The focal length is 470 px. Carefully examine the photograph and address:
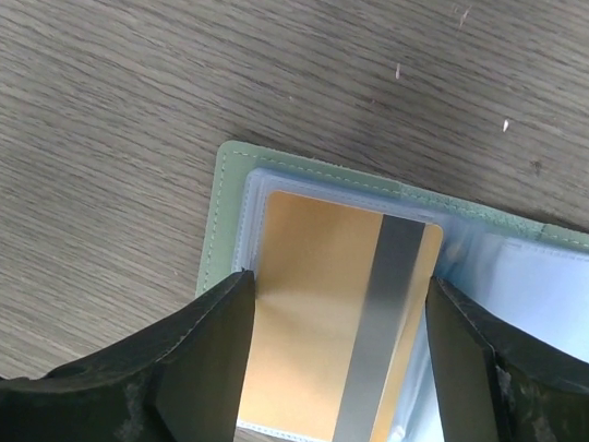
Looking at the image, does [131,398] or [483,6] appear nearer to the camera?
[131,398]

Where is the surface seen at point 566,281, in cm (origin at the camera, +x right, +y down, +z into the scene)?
(8.1, 1.8, 13.1)

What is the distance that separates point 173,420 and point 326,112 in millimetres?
97

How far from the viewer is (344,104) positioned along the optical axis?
0.142m

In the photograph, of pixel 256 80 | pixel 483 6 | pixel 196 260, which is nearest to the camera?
pixel 483 6

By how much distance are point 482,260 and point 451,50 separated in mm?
61

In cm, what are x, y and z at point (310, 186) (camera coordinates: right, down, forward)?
(0.5, -1.1, 14.6)

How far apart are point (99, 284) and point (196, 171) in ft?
0.203

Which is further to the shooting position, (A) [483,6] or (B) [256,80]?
(B) [256,80]

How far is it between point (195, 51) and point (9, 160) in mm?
83

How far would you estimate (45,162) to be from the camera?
0.175 meters

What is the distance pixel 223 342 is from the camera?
11.0 centimetres

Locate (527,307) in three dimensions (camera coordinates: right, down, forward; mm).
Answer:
(71, 26, 136)

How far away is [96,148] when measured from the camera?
168 mm

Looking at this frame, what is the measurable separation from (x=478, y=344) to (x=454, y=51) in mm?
84

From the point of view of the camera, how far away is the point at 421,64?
133mm

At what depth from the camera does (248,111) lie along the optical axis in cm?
15.0

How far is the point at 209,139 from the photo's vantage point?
15.6 cm

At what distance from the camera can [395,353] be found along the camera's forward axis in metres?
0.150

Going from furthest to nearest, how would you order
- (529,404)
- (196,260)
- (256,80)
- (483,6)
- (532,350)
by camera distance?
(196,260)
(256,80)
(483,6)
(532,350)
(529,404)

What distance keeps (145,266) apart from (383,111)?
0.101 meters

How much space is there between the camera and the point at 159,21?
15.0 cm

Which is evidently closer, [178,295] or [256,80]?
[256,80]
